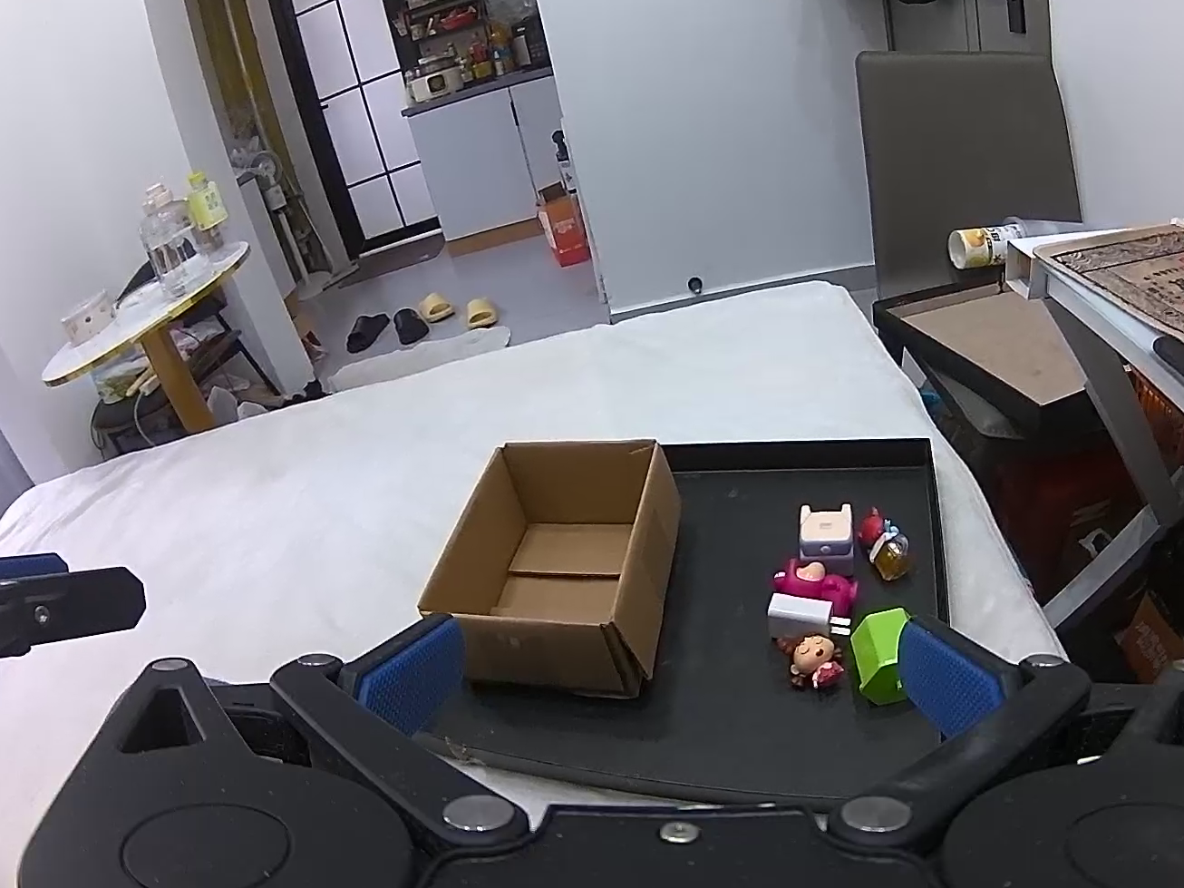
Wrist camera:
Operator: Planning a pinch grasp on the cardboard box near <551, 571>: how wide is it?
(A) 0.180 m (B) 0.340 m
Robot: A
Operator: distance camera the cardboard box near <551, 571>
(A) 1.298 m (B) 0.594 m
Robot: B
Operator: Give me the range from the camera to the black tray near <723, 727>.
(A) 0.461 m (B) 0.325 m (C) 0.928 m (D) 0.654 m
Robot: A
